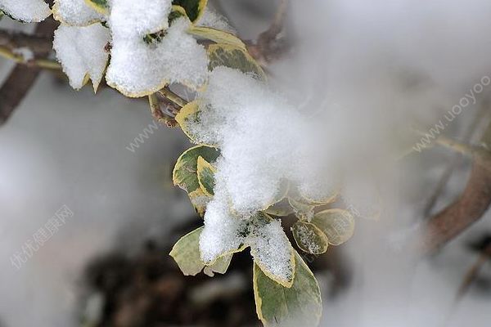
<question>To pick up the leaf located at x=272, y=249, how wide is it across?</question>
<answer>approx. 1.7 centimeters</answer>
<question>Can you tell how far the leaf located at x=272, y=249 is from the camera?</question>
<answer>approx. 37.9 centimeters</answer>
